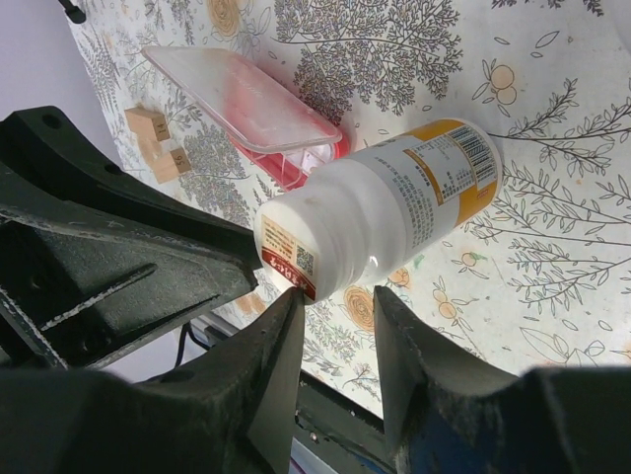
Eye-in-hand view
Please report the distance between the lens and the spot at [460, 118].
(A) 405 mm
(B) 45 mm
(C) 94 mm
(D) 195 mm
D
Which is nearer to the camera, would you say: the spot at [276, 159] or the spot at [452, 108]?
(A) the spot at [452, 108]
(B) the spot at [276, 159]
A
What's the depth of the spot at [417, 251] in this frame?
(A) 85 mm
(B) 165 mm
B
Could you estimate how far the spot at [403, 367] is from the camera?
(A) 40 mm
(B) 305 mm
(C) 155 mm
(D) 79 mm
D
